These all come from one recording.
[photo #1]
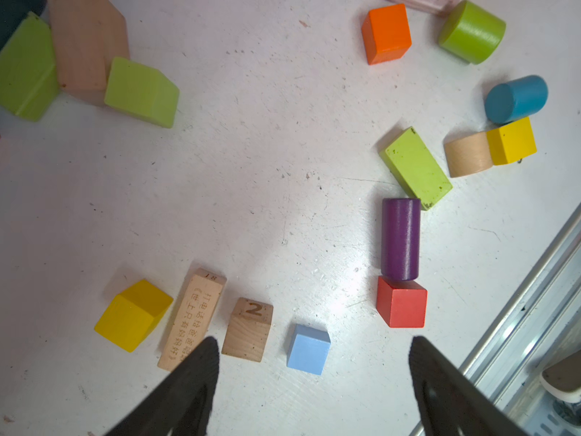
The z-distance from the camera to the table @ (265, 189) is 20.1 centimetres.
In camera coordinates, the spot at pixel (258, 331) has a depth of 18.1 centimetres.
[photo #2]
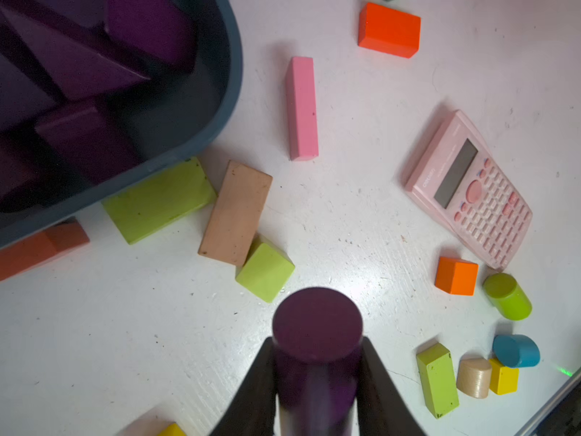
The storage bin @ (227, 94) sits 11.5 centimetres from the camera.
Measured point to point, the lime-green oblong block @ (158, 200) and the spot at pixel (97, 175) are 3.4 centimetres apart.
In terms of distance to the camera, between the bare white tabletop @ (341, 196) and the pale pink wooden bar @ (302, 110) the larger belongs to the bare white tabletop.
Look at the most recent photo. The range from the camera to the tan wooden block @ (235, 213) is 15.6 centimetres.
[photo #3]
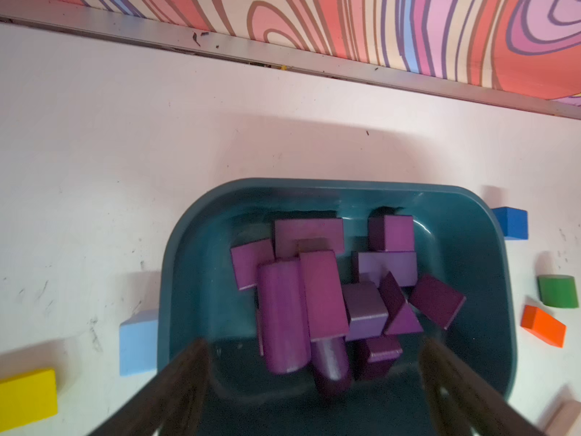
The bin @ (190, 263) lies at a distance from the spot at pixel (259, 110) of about 13.4 centimetres.
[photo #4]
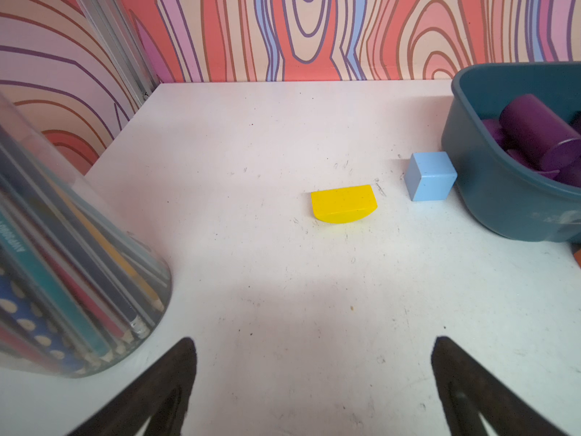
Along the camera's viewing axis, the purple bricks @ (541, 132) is 16.8 centimetres out.
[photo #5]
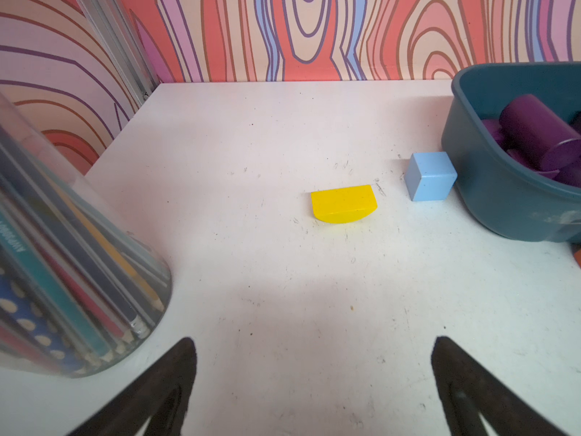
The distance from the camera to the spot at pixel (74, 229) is 12.6 centimetres.
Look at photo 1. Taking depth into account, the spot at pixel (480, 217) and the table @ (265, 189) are 19.2 centimetres apart.
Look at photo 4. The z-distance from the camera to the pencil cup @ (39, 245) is 11.3 centimetres.
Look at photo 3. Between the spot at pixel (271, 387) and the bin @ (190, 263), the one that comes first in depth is the bin @ (190, 263).
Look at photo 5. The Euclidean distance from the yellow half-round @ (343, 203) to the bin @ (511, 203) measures 11.6 centimetres.
